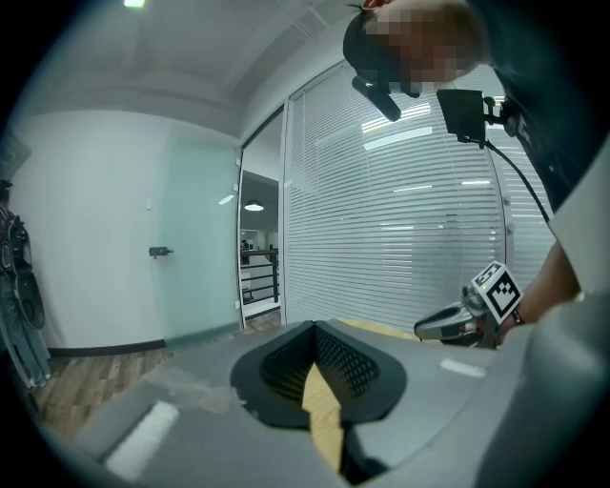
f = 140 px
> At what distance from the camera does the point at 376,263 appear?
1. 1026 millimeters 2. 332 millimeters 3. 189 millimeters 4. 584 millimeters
4. 584 millimeters
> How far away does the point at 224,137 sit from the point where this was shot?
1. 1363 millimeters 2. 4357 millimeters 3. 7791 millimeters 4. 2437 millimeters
1. 1363 millimeters
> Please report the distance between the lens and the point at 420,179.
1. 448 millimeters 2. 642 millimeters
1. 448 millimeters
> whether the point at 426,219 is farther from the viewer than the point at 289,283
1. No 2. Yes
1. No
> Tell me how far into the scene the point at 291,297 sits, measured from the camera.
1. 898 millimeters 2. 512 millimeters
1. 898 millimeters
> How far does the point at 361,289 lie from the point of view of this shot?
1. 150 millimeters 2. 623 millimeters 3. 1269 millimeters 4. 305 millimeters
2. 623 millimeters
